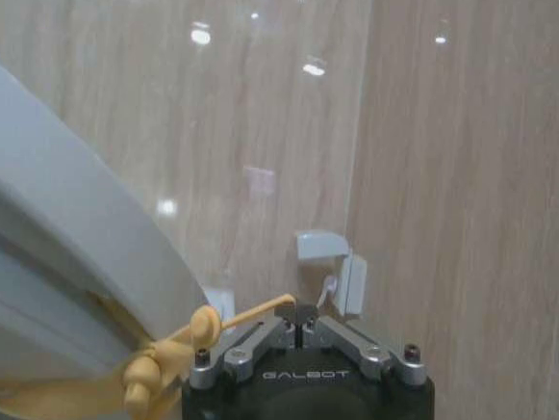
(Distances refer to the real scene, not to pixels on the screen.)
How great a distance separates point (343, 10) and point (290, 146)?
9.80 inches

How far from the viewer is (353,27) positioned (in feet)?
2.167

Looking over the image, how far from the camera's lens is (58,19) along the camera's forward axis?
22.49 inches

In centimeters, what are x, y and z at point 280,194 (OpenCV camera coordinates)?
(0.2, -2.4, 63.6)

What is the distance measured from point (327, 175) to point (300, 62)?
0.604 ft

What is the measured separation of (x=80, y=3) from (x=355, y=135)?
22.05 inches

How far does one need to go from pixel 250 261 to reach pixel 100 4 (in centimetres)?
45.9

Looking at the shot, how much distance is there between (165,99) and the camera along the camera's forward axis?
0.599 metres

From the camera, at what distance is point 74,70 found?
576 mm

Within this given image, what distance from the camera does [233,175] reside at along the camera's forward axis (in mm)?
621

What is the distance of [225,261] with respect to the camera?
0.617 meters

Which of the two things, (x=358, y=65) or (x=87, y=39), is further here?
(x=358, y=65)

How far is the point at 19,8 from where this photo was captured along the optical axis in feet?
1.850

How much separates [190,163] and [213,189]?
56 mm

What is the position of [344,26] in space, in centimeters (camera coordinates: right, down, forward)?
(13.9, -29.1, 65.7)

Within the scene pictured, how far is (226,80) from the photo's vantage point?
0.618 metres

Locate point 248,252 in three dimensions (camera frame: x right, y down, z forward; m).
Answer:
(-0.062, 0.064, 0.625)

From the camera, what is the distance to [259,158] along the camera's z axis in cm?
62.9

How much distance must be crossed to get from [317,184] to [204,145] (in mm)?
234
